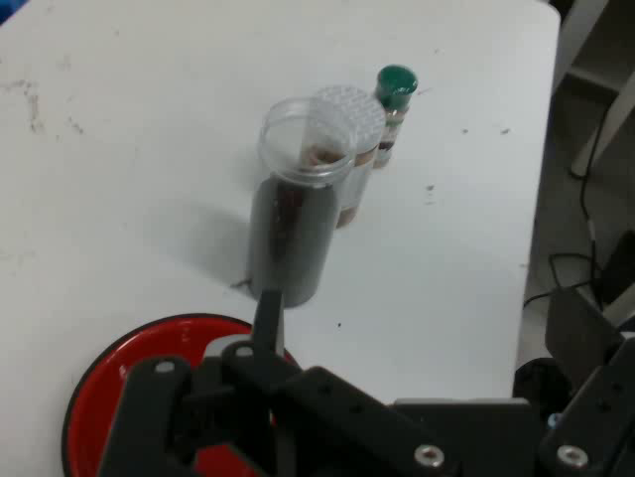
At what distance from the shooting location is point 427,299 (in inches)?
20.53

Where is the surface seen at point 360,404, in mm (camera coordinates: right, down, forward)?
(8, 30, 108)

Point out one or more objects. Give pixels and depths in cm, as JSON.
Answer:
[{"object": "tall jar", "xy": [294, 213], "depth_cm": 39.6}, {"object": "bowl", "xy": [99, 397], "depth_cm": 38.4}]

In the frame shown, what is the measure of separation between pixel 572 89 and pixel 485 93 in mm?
978

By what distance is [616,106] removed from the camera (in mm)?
1229

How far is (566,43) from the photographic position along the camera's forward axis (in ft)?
4.041

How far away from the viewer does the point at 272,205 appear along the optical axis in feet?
1.304

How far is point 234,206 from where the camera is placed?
0.550 meters

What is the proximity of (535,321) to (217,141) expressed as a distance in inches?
31.82

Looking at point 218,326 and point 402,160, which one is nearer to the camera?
point 218,326

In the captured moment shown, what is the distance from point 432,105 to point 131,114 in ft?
1.045

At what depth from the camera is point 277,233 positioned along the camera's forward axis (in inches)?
16.40

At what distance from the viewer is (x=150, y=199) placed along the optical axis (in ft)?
1.779

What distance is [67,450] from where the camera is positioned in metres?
0.365

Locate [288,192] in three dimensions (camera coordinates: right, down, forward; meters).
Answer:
(-0.019, -0.029, 0.381)

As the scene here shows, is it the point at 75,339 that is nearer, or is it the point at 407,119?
the point at 75,339

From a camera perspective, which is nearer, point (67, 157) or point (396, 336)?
point (396, 336)

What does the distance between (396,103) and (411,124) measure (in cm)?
11.5
